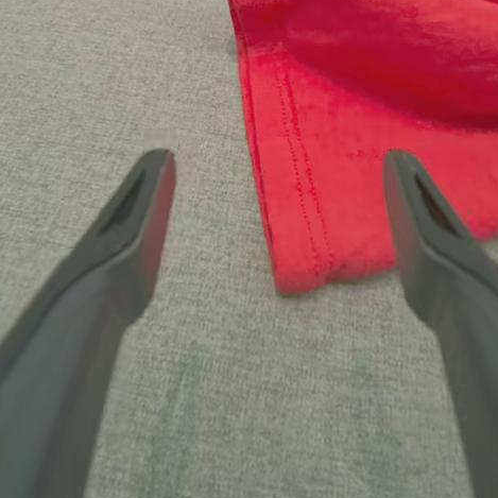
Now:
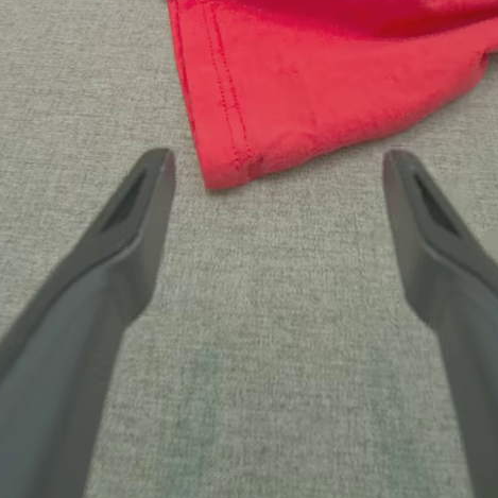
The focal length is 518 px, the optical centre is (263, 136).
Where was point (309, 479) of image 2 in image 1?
out of view
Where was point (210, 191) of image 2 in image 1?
[281, 293]
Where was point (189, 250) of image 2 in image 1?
[256, 364]
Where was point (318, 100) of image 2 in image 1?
hidden
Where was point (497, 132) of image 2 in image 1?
out of view
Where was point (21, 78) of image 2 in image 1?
[81, 131]
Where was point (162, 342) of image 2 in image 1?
[224, 479]
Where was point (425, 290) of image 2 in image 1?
on the gripper
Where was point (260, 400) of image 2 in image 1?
out of view
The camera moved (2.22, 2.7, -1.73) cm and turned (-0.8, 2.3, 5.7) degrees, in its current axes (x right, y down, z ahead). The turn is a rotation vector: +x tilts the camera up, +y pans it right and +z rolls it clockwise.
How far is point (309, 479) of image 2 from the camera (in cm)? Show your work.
Same point in image 1: out of view, so can't triangulate
Depth: about 12.8 cm
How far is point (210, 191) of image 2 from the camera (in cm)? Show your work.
Same point in image 1: (281, 293)
Lens distortion: small
With the camera's turn undone = (281, 293) rotated by (0.8, -2.3, -5.7) degrees = (275, 283)
Shift in y = 283 - 191 = 92 px
Pixels from centre = 283 - 136 = 147 px
Depth = (focal length * move down - pixels from centre * move ahead) / shift = (518 * 2.7 - 147 * (-1.73)) / 92 = (1398.6 - (-254.31)) / 92 = 1652.91 / 92 = 18.0 cm
